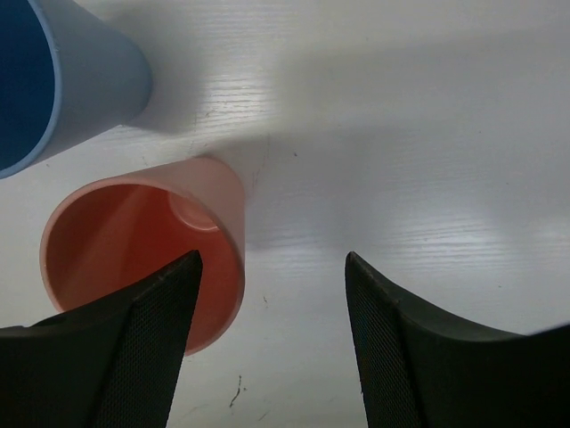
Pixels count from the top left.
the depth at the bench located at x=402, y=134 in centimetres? About 25 cm.
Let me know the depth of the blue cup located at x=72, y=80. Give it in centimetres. About 13 cm.
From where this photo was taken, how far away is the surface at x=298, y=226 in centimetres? About 28 cm.
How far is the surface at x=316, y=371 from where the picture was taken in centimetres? About 32 cm.
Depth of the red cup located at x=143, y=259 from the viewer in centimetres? About 21 cm.
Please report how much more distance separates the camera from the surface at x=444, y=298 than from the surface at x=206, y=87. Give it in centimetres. About 5 cm.
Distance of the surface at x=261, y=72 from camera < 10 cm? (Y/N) N.
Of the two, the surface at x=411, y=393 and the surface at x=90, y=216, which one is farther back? The surface at x=90, y=216.
